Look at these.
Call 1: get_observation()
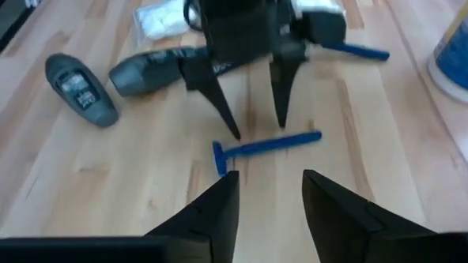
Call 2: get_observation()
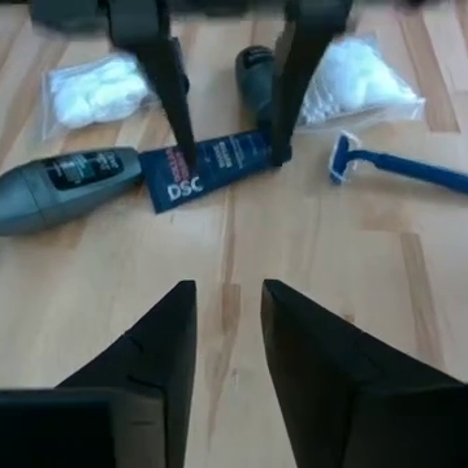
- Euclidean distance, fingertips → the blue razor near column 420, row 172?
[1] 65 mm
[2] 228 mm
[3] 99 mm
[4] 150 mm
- [2]
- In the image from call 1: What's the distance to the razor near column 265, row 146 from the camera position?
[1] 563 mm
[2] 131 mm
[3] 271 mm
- [3]
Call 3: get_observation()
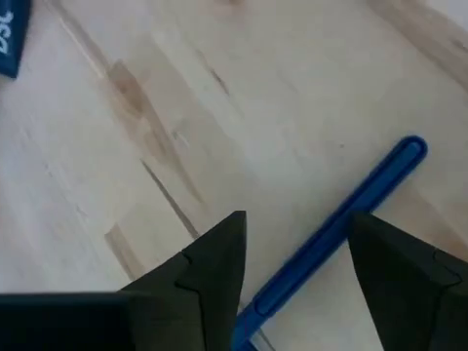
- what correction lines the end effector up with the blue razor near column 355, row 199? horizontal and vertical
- 20 mm right, 5 mm up.
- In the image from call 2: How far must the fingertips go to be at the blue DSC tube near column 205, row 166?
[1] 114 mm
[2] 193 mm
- [2]
